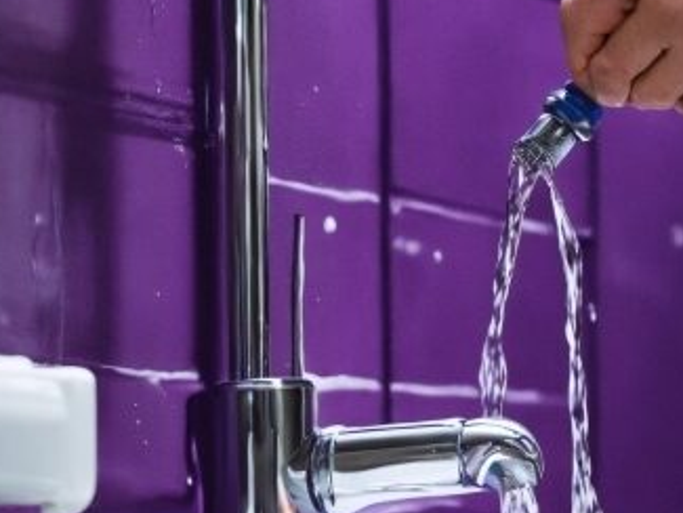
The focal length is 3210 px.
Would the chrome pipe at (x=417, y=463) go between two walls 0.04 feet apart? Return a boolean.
False
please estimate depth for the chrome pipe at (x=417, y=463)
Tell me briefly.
Depth: 4.8 feet.
